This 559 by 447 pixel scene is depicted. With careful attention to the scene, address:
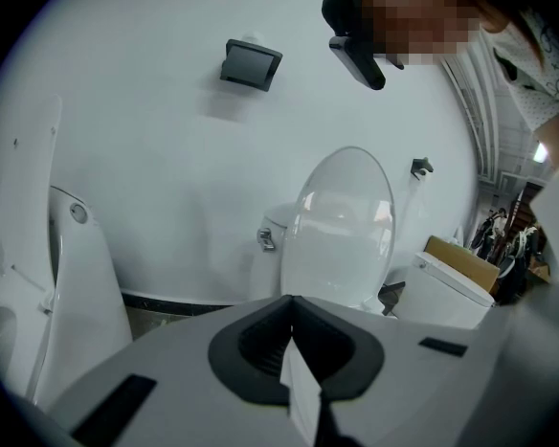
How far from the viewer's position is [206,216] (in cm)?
49.7

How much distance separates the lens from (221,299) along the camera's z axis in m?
0.620

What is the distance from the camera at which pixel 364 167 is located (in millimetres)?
312

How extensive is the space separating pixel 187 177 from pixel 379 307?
0.744 meters

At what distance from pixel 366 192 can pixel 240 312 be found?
0.365 m

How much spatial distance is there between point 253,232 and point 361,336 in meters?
0.528

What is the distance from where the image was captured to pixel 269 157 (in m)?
0.488

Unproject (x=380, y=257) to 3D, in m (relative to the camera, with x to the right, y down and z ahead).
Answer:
(0.296, 0.101, 0.362)

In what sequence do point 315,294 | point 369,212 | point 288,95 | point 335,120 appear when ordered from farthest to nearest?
1. point 335,120
2. point 288,95
3. point 369,212
4. point 315,294

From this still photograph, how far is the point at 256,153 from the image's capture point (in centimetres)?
47.3

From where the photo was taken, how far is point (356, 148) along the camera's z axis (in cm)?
29.8

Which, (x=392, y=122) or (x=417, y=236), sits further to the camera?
(x=417, y=236)

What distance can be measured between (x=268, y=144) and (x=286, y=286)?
0.455 metres

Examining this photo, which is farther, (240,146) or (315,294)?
(240,146)

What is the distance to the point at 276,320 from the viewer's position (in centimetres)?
8.3

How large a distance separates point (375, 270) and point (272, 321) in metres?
0.411

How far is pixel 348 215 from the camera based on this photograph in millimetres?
310

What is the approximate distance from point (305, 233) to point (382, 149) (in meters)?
0.703

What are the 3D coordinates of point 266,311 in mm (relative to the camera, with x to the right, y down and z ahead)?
(-9, 55, 81)

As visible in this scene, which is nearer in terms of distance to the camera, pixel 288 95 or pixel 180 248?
pixel 288 95

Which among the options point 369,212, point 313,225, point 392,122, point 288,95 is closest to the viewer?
point 313,225

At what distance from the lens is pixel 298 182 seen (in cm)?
54.4

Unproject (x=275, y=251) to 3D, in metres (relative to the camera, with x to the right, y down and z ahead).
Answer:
(-0.009, 0.055, 0.284)
